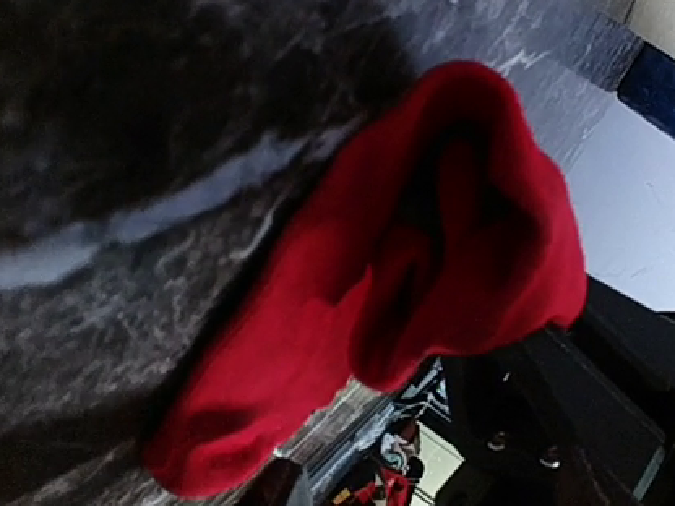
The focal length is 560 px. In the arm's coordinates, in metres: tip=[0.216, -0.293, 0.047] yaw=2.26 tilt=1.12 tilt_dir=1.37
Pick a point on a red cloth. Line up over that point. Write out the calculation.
Red cloth: pixel (365, 291)
Spot straight below the gripper: (306, 381)
Error right in the picture ≈ 0.019 m
Error up in the picture ≈ 0.009 m
Picture right, in the arm's axes = (cos(yaw), sin(yaw)) = (cos(2.26), sin(2.26)) = (-0.636, 0.772)
Picture up, in the arm's axes = (-sin(yaw), cos(yaw)) = (-0.772, -0.636)
Move = error right × picture right + error up × picture up = 0.019 × (-0.636, 0.772) + 0.009 × (-0.772, -0.636) = (-0.019, 0.009) m
New position = tip + move = (0.216, -0.293) + (-0.019, 0.009) = (0.197, -0.284) m
Length of the move = √((-0.019)² + 0.009²) = 0.021 m
Lined up before the move (within 0.02 m)? 0.021 ≥ 0.02, so no
